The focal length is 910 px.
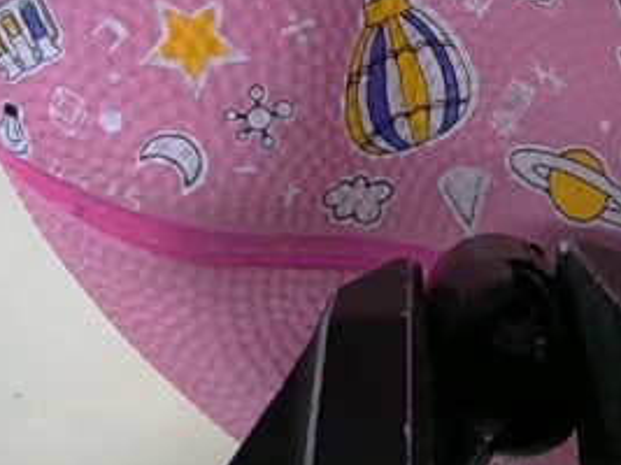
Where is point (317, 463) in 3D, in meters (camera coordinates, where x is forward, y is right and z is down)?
(0.066, 0.001, 0.017)

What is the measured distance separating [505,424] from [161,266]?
0.152 feet

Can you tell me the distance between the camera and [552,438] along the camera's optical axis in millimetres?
91

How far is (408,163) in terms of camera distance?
0.110 metres

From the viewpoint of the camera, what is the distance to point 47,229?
0.118 metres

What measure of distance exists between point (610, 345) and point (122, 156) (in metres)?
0.060

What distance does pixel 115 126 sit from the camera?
108 mm

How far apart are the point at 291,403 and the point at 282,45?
0.047 m

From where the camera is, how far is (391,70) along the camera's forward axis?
0.354 feet

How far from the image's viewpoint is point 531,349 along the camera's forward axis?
0.088 meters

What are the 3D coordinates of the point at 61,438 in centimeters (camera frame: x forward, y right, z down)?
(18.8, -5.0, 4.2)

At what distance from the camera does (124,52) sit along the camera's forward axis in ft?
0.352

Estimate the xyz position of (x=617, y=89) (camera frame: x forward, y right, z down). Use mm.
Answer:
(99, 35, -16)

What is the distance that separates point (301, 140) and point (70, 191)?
0.093 ft

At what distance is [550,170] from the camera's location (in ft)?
0.345

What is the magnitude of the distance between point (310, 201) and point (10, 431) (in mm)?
111

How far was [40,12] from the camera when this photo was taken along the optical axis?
11.0 cm

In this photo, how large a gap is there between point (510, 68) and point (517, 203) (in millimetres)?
16
